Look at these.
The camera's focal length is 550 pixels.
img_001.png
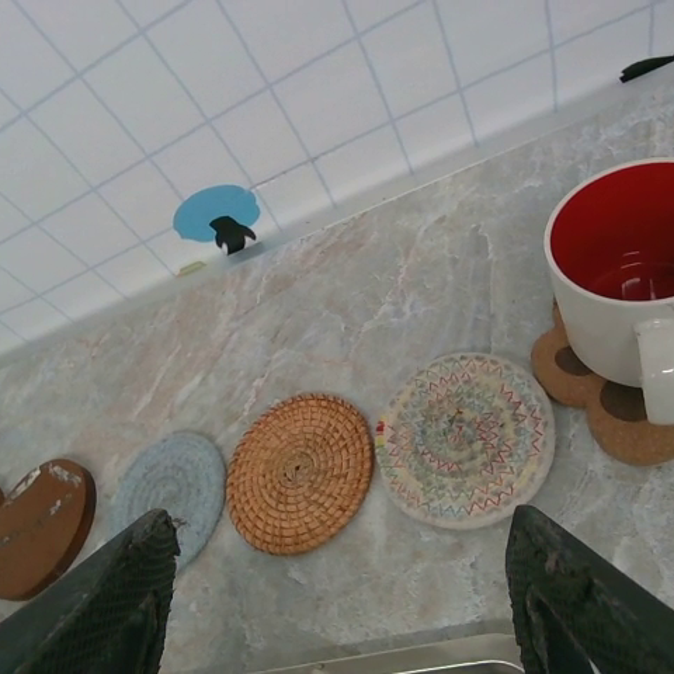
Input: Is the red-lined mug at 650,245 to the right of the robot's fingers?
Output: Yep
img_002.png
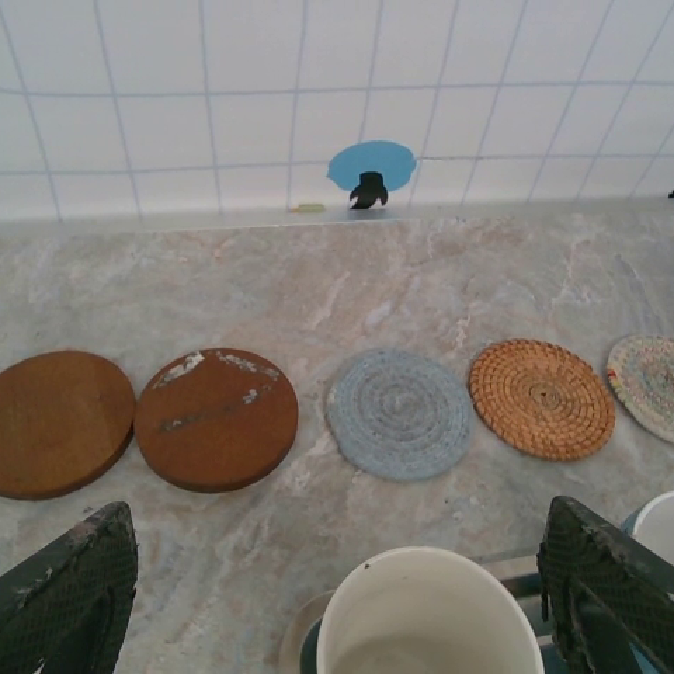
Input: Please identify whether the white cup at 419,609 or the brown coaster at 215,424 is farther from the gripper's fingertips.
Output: The brown coaster
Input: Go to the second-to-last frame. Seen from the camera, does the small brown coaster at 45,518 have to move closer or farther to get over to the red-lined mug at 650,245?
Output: Closer
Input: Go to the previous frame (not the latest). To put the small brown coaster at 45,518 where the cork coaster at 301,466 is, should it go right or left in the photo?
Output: Right
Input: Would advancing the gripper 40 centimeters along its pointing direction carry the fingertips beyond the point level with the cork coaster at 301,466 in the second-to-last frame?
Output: Yep
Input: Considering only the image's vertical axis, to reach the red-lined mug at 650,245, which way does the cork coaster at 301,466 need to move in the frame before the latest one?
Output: Up
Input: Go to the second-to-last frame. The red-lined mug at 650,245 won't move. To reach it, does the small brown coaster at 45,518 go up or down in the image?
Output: Up
